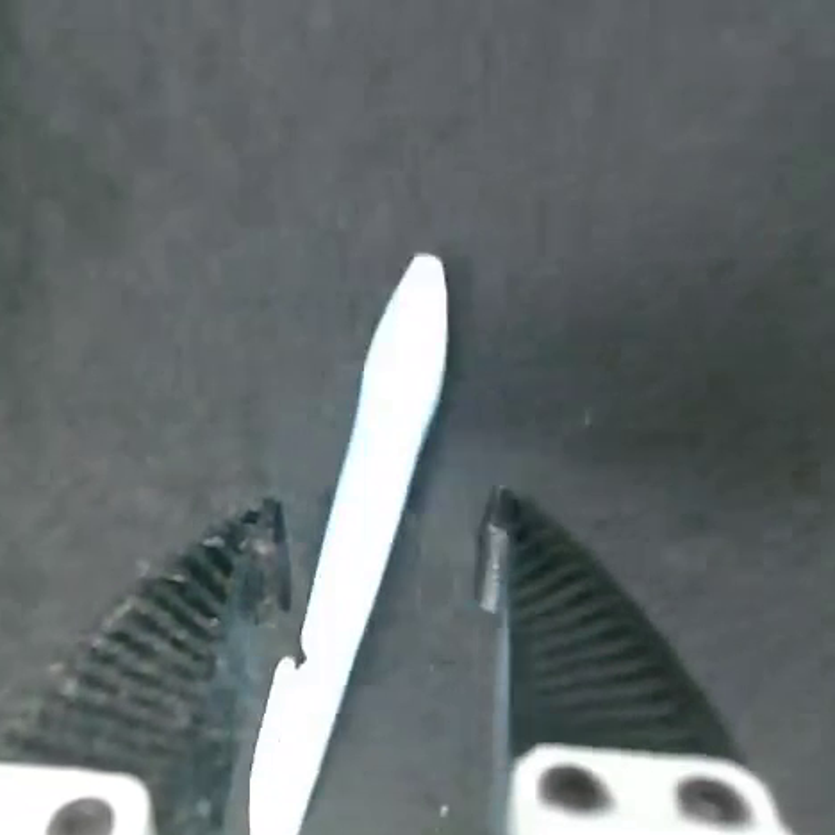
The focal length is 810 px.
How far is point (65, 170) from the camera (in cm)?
11.9
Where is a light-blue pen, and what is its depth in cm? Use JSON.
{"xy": [389, 391], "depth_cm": 13.0}
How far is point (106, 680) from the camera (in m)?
0.093
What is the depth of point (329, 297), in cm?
12.6
